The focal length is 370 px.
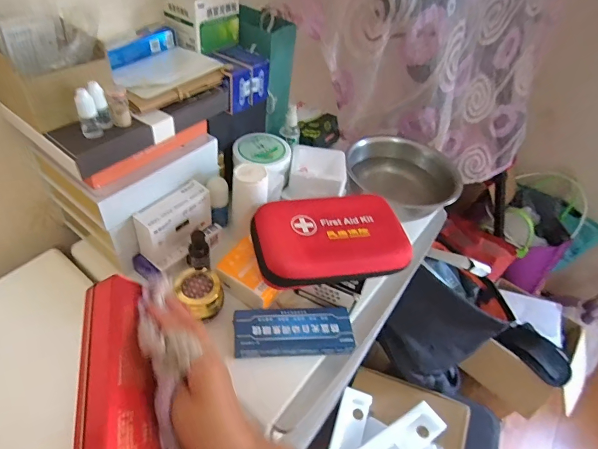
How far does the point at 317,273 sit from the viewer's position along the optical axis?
0.463 m

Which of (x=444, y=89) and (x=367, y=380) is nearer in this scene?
(x=444, y=89)

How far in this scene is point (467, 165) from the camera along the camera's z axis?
3.130 ft

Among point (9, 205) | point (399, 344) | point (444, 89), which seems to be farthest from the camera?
point (399, 344)

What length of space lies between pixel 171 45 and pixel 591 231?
1636mm

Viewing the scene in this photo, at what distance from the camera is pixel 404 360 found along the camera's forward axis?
1.135 metres

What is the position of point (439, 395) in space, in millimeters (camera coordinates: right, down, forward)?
(401, 495, 1122)

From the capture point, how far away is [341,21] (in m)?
0.540

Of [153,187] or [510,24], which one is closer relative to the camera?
[153,187]

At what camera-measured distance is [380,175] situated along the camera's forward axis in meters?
0.772

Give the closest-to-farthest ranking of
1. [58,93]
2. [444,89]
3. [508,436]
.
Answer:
1. [58,93]
2. [444,89]
3. [508,436]

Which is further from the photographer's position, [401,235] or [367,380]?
[367,380]

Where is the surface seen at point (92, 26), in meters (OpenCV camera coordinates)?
(-0.231, -0.221, 0.400)

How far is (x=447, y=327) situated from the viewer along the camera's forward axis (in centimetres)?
108.8

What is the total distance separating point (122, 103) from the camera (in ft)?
1.350

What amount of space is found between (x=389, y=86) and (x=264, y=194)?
33.5 cm

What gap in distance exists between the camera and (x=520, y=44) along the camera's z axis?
870mm

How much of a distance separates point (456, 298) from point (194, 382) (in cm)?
90.0

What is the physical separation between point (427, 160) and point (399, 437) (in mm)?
776

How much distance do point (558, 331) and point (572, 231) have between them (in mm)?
435

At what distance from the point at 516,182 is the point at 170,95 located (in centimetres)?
152.8

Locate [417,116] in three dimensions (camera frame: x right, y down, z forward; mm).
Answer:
(216, -199, 714)

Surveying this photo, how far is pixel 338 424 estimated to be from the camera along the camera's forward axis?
44.35 inches
